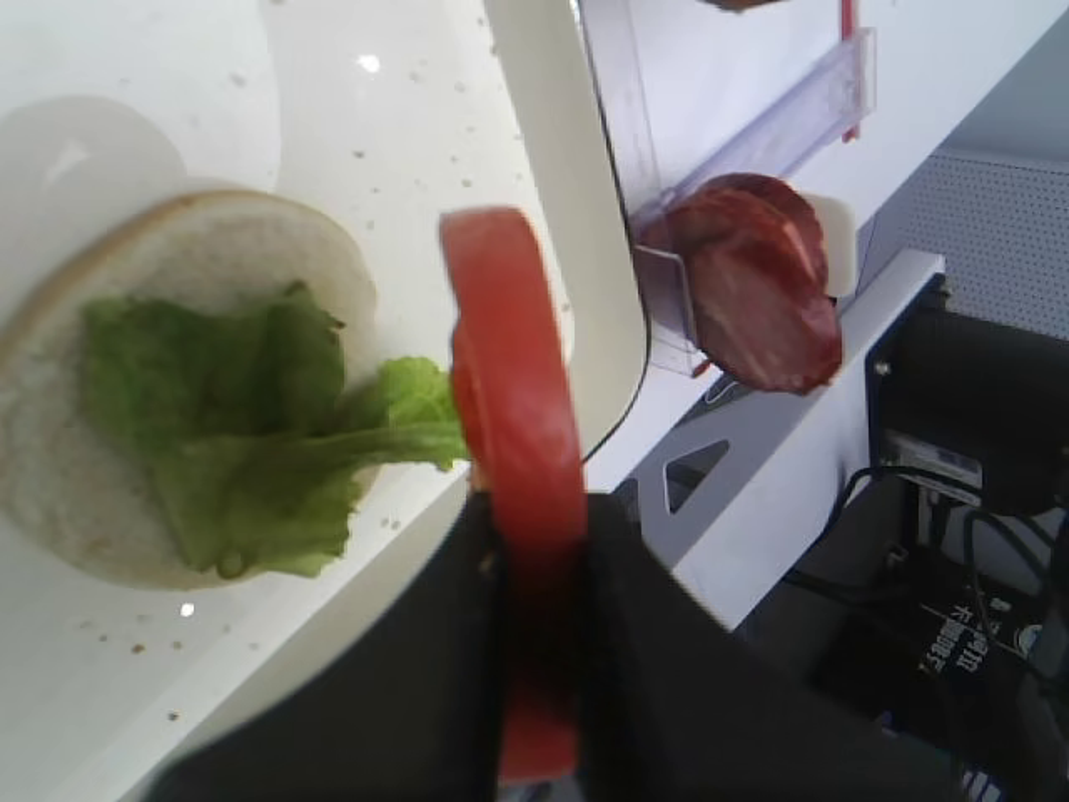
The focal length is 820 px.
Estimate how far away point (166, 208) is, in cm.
16.0
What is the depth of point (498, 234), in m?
0.108
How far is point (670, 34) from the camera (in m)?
0.267
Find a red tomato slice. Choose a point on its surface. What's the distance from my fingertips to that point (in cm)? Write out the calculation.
Where the fingertips would meet: at (543, 551), depth ~ 12.1 cm
Red tomato slice: at (510, 380), depth ~ 10.0 cm
Ahead = object depth - fingertip depth = 10.0 - 12.1 = -2.1 cm
Right of the fingertips ~ -0.4 cm
Down from the fingertips ~ -2.6 cm
Distance = sqrt(ahead**2 + right**2 + down**2) = sqrt((-2.1)**2 + (-0.4)**2 + (-2.6)**2) = 3.4 cm
